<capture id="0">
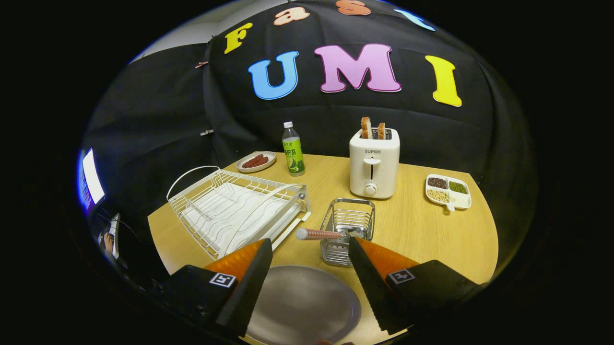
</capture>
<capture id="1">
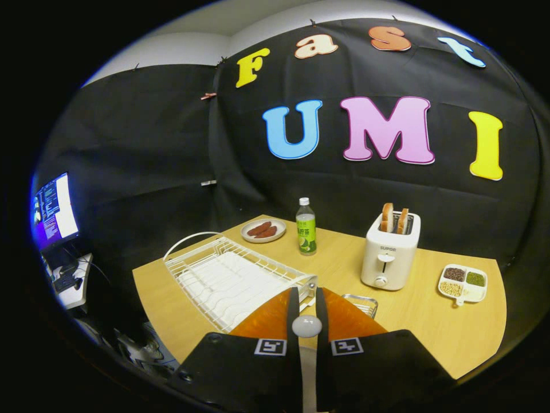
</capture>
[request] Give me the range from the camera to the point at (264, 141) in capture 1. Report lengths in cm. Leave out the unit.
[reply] 88.1
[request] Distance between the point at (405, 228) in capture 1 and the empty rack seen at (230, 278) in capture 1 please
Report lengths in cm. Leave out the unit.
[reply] 50.0
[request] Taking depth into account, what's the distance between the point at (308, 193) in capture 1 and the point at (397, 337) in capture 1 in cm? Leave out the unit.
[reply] 77.5
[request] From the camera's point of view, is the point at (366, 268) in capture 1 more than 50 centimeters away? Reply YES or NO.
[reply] NO
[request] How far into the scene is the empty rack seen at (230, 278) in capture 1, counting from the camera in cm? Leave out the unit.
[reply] 50.1
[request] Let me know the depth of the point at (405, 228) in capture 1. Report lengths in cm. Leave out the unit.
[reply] 36.9
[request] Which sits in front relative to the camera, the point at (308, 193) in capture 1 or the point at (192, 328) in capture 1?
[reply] point at (192, 328) in capture 1
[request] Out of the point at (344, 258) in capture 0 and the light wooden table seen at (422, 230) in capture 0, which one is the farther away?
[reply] light wooden table seen at (422, 230) in capture 0
